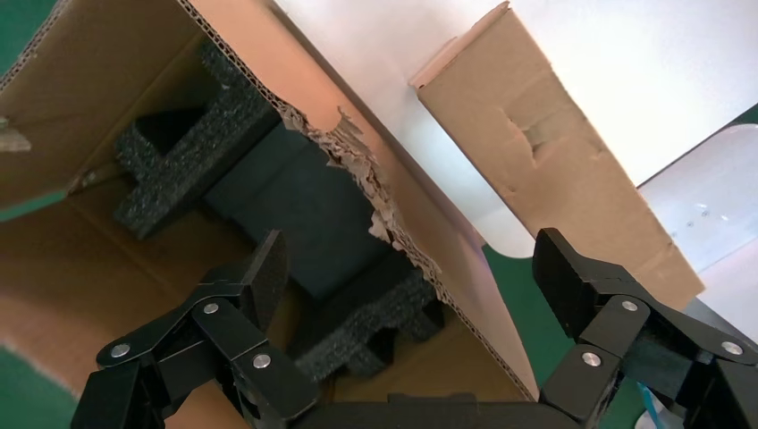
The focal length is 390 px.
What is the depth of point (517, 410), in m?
0.071
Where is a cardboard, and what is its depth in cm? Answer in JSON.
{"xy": [498, 102], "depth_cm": 16.5}
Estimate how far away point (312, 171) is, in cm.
48.0
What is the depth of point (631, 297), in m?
0.108
